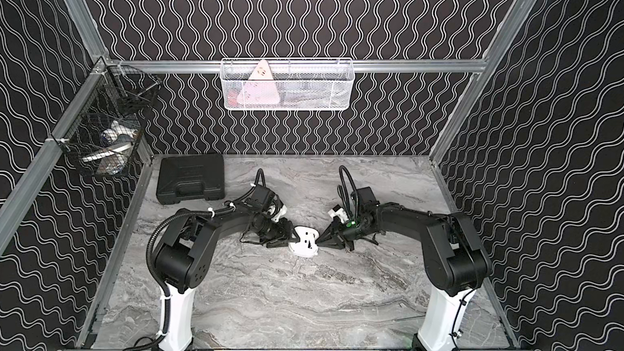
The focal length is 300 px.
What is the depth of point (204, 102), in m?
1.084
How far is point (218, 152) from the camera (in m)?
1.263
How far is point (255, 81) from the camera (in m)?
0.928
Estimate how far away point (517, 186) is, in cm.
83.1
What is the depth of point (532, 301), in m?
0.783
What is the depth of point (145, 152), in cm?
123.0
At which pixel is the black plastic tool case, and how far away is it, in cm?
(189, 176), 109.4 cm
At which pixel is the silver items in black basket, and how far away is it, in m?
(115, 141), 0.872 m
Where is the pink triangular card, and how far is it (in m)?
(260, 88), 0.881 m
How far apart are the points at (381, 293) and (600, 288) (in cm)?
45.3
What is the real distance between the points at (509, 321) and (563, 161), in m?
0.660
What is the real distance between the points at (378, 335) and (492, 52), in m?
0.896
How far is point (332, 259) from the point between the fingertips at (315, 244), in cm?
7.7
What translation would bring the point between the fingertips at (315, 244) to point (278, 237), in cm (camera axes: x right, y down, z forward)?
-11.6, -3.3, -6.5
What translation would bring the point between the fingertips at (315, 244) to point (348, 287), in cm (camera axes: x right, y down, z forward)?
9.3, 12.0, -4.0
